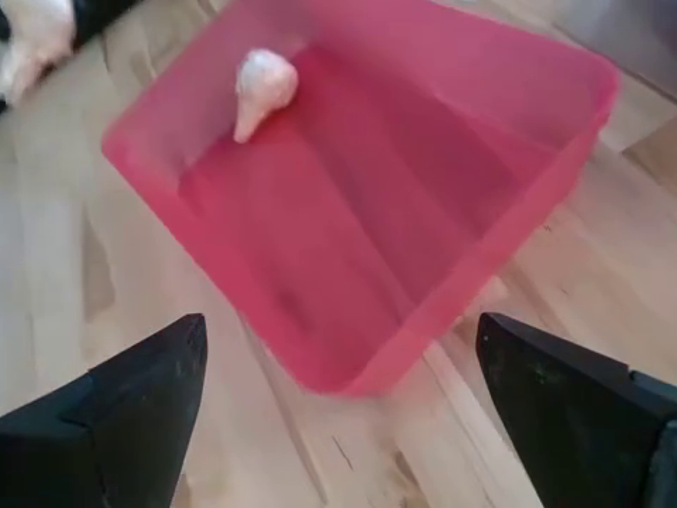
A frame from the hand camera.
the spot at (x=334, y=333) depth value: 0.262 m
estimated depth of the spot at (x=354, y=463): 0.230 m
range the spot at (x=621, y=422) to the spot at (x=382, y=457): 0.178 m
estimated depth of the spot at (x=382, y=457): 0.227 m
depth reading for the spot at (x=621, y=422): 0.067 m
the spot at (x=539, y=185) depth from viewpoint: 0.191 m
